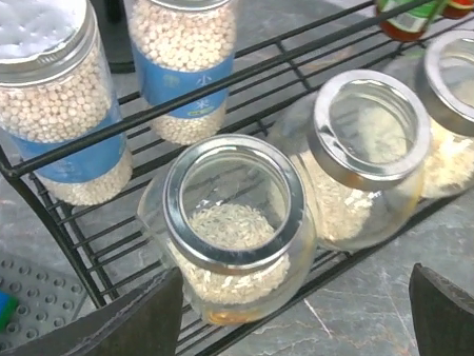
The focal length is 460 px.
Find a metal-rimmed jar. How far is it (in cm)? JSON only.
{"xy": [222, 210], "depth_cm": 21.2}
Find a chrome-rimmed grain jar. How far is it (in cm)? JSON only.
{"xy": [12, 23], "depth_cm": 16.9}
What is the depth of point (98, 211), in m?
0.438
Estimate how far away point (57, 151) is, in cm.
20.4
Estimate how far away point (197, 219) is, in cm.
20.9
